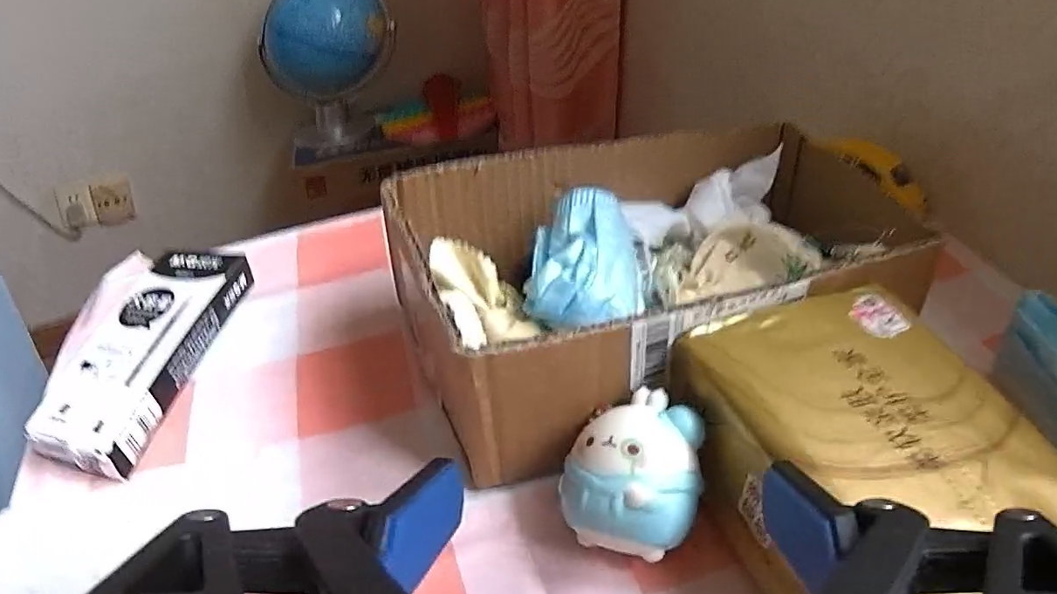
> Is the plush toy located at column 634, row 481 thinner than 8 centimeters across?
yes
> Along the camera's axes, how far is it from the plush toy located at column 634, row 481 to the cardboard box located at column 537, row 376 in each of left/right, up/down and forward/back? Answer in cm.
3.0 centimeters to the left, 3.0 centimeters up and 1.8 centimeters forward
